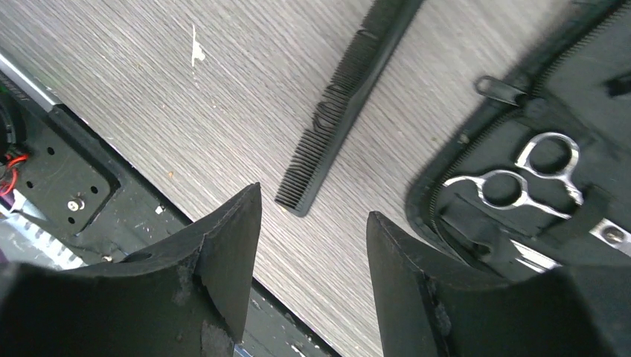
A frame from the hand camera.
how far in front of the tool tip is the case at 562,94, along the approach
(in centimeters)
5.7
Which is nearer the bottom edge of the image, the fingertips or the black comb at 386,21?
The fingertips
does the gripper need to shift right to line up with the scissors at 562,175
Yes
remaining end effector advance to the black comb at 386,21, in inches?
3.7
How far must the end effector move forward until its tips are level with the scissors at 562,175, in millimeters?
32
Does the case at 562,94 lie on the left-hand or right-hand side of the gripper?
right
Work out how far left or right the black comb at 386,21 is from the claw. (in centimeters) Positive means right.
4.0
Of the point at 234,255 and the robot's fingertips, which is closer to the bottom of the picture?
The point at 234,255
